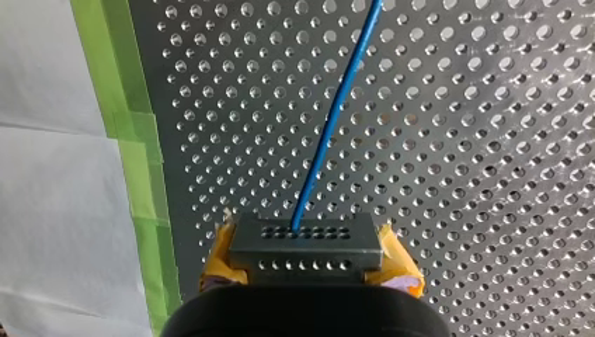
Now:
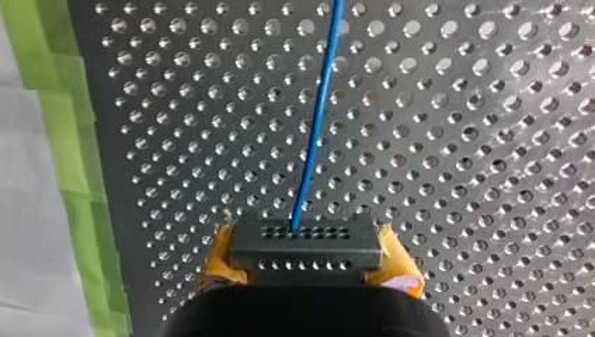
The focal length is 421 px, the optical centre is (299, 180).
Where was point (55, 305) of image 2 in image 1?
[119, 312]
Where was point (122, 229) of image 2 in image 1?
[181, 247]
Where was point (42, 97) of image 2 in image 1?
[121, 145]
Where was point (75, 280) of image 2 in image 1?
[138, 290]
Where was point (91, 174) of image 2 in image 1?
[158, 204]
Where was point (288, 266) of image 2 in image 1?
moved
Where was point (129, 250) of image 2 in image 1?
[186, 265]
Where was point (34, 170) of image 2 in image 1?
[110, 201]
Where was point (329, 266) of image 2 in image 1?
moved
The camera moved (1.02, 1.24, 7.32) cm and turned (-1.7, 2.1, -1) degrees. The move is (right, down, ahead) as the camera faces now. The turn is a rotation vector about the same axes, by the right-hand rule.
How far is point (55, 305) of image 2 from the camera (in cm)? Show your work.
Same point in image 1: (119, 312)
Lens distortion: small
With the camera's turn undone = (119, 312) rotated by (1.7, -2.1, 1) degrees = (100, 297)
Shift in x = 100 - 55 = 45 px
Pixels from centre = 100 - 299 = -199 px
Depth = (focal length × move right - pixels from centre × move ahead) / shift = (421 × 1.02 - (-199) × 7.32) / 45 = (429.42 - (-1456.68)) / 45 = 1886.1 / 45 = 41.9 cm
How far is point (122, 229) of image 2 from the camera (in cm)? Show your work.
Same point in image 1: (181, 247)
Lens distortion: small
With the camera's turn undone = (181, 247) rotated by (1.7, -2.1, 1) degrees = (164, 233)
Shift in x = 164 - 122 = 42 px
Pixels from centre = 164 - 299 = -135 px
Depth = (focal length × move right - pixels from centre × move ahead) / shift = (421 × 1.02 - (-135) × 7.32) / 42 = (429.42 - (-988.2)) / 42 = 1417.62 / 42 = 33.8 cm
